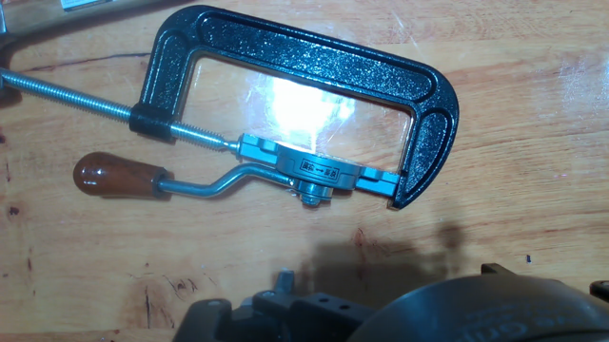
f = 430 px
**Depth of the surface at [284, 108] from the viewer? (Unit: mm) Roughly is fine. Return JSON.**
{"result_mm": 422}

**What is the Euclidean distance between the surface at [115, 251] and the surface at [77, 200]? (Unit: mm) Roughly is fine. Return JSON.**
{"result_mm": 62}

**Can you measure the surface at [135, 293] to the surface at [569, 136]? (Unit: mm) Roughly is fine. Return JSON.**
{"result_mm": 455}

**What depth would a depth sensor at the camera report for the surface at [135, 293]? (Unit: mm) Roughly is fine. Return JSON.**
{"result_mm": 430}

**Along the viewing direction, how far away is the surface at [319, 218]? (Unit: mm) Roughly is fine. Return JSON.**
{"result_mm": 426}

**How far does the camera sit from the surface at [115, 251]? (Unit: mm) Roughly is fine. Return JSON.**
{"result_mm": 428}

